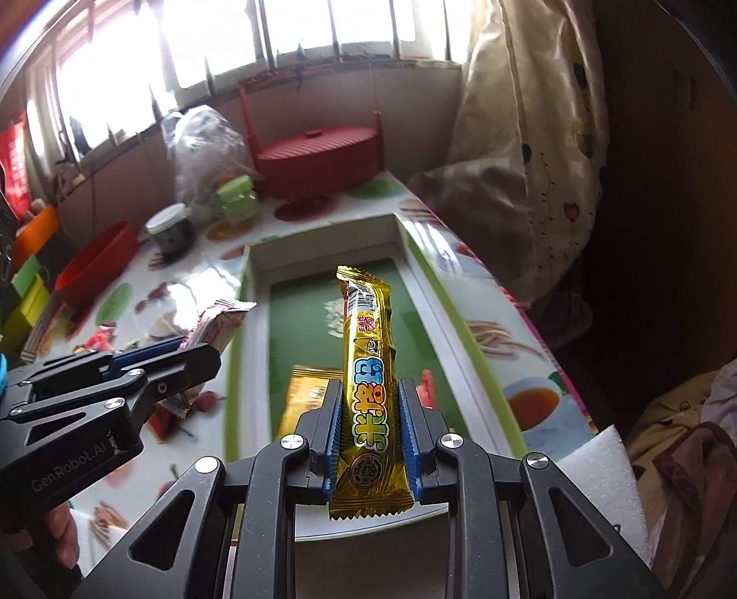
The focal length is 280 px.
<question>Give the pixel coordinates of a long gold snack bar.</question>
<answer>column 369, row 360</answer>
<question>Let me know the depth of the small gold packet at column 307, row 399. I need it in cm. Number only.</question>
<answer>16</answer>
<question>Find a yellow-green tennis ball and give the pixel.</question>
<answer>No yellow-green tennis ball visible.</answer>
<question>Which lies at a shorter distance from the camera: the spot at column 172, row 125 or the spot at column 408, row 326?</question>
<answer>spot at column 408, row 326</answer>
